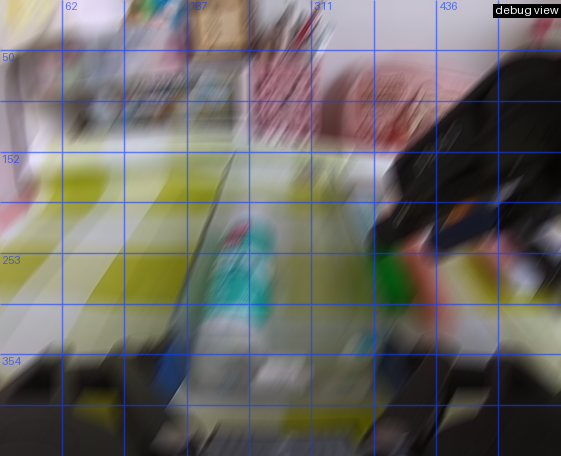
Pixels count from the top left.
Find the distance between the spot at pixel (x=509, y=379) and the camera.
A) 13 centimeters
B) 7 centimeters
B
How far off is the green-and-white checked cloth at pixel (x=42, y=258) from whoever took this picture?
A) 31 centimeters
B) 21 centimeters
B
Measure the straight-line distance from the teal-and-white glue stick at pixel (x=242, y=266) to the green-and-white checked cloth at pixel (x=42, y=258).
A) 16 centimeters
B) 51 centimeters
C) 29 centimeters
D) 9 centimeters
A
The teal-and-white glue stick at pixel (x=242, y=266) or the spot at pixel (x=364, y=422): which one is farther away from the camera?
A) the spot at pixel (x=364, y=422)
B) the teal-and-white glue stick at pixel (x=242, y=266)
B
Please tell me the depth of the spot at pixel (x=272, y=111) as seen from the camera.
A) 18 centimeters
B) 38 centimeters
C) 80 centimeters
B
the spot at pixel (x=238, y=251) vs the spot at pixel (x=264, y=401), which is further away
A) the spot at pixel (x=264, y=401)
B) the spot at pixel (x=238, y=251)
B
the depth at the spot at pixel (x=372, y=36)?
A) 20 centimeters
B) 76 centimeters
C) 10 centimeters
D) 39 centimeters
D
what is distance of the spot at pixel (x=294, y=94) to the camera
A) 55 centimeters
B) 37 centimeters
B
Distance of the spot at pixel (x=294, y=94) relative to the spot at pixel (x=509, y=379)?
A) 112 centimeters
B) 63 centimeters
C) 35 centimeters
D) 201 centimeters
C
